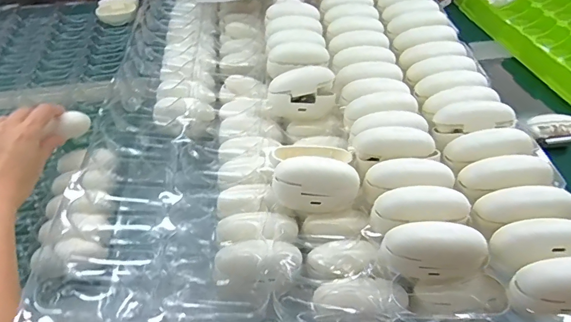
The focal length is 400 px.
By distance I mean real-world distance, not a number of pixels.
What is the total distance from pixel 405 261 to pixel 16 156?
33.5 cm

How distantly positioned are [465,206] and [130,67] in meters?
0.352

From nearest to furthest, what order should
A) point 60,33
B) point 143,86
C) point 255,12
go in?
point 143,86 → point 255,12 → point 60,33

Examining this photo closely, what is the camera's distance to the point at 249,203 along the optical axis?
359 mm

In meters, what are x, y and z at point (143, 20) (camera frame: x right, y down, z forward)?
(-0.181, -0.177, 0.487)

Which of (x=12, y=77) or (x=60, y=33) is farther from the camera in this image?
(x=60, y=33)

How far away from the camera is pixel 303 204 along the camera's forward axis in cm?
32.2

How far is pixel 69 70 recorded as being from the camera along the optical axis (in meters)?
0.579

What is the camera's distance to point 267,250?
29.9 cm

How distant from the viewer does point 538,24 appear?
69.4cm

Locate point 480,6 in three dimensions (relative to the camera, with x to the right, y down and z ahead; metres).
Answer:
(0.333, -0.267, 0.725)

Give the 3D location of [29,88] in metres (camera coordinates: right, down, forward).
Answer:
(-0.375, -0.106, 0.544)

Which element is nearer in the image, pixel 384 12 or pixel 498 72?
pixel 384 12

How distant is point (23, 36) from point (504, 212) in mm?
747

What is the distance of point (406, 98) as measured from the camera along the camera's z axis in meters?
0.394

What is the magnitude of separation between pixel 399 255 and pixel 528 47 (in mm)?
502

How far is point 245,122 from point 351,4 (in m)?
0.214

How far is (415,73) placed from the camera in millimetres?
440

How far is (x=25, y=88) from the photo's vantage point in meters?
0.547

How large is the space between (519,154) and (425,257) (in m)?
0.133

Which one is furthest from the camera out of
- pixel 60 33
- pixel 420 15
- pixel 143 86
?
pixel 60 33

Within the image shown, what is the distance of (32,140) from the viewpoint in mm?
349

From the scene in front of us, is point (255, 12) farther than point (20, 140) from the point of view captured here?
Yes
